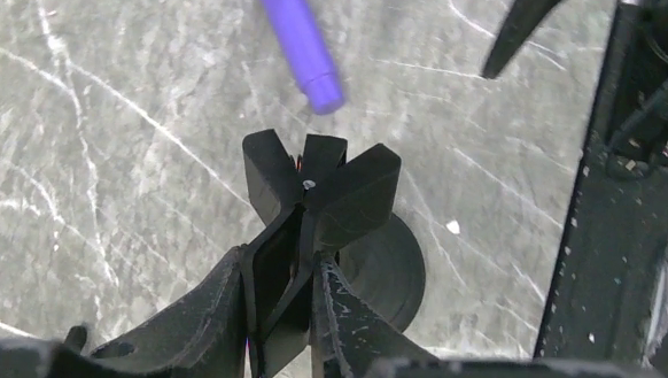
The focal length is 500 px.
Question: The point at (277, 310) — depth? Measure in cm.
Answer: 12.7 cm.

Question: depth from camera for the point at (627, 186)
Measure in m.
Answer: 0.357 m.

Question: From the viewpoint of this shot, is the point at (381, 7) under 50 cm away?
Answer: Yes.

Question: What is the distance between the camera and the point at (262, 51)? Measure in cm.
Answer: 40.0 cm.

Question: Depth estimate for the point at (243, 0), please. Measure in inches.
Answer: 16.2 in.

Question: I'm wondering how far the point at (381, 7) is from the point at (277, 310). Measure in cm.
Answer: 33.0 cm.

